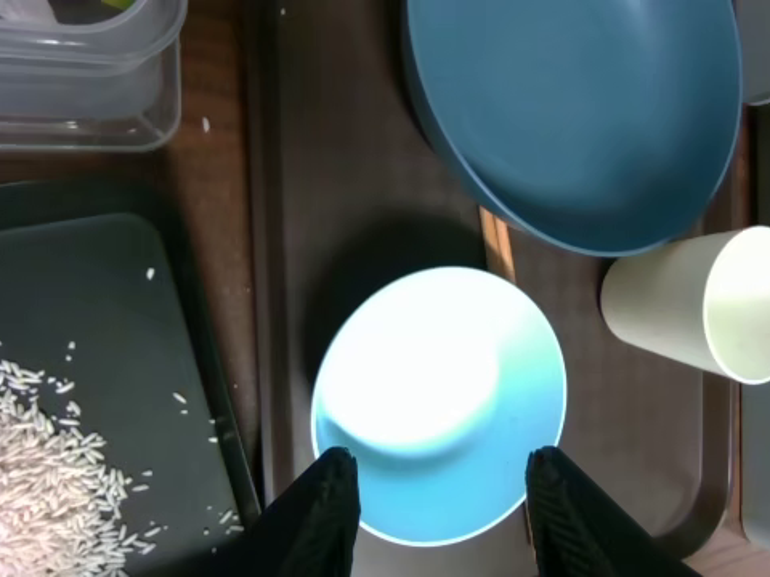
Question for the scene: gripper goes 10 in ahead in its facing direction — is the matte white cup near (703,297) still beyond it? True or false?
false

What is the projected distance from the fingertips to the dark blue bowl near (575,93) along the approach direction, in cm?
24.6 cm

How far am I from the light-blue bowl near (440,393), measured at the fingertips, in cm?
17.2 cm

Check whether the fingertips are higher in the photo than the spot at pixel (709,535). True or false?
true

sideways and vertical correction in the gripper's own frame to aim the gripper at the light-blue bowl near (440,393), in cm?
0.1 cm to the right, 9.2 cm down

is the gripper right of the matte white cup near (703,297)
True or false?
false

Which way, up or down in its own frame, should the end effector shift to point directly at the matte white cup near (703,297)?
down

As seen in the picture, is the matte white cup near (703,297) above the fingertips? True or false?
true

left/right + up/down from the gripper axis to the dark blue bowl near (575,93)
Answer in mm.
78 mm to the right, 42 mm up

